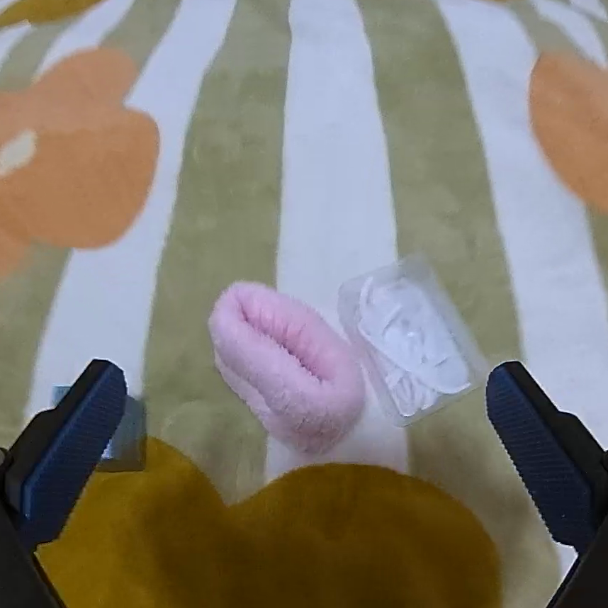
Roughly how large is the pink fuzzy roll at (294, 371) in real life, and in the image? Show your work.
True size ≈ 8.1 cm
Edge pixels: (226, 290), (346, 433)
Size in pixels = √((346 - 226)² + (433 - 290)²) = 187 px
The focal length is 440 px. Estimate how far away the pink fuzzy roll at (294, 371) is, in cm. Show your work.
Depth = focal length × true size / size in pixels = 440 × 8.1 / 187 = 19.1 cm
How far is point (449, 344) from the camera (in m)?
0.219
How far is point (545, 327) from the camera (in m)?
0.220
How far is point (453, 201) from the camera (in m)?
0.264
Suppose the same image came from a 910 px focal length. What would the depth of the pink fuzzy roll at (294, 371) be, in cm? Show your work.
Depth = focal length × true size / size in pixels = 910 × 8.1 / 187 = 39.4 cm
